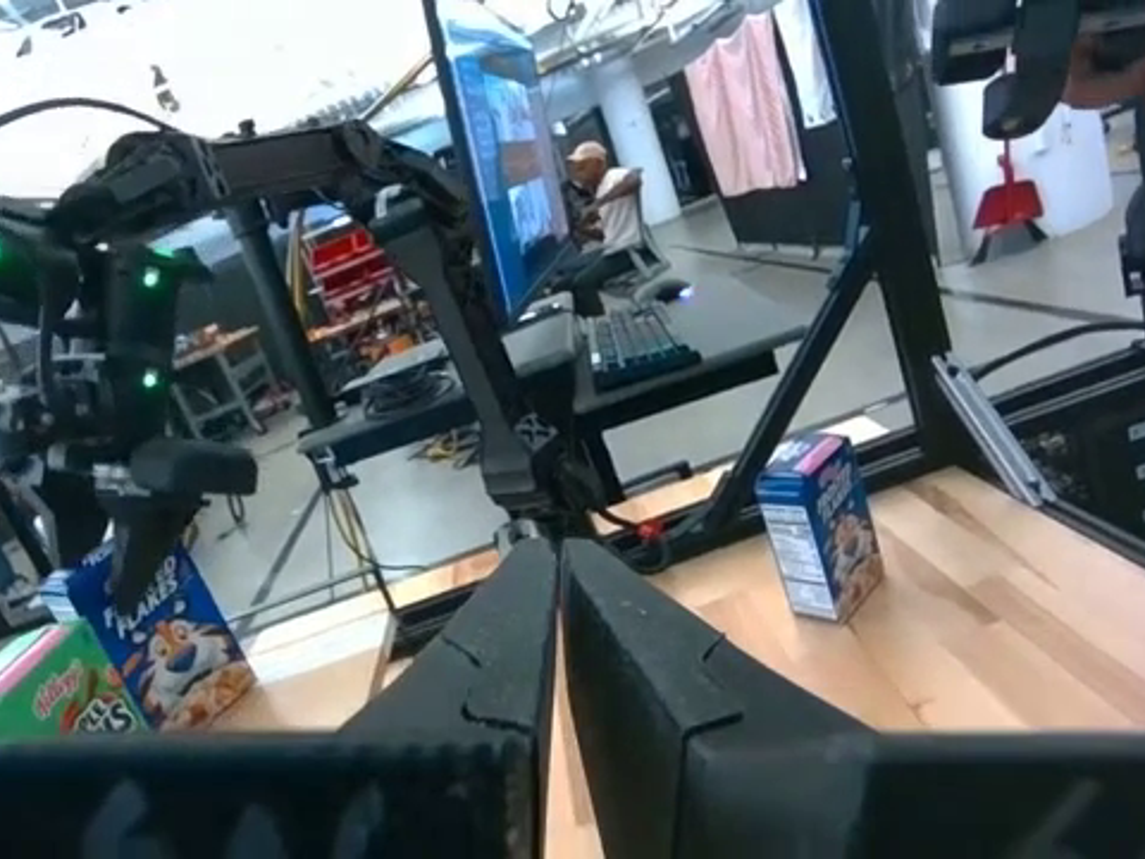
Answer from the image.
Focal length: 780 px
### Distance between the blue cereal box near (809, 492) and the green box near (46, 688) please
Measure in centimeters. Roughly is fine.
The distance is about 47 cm.

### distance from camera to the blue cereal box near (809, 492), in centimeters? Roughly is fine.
About 54 cm.

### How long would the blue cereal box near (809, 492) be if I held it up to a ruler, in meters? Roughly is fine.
Somewhere around 0.14 m.

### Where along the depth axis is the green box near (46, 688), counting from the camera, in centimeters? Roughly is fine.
Approximately 32 cm.

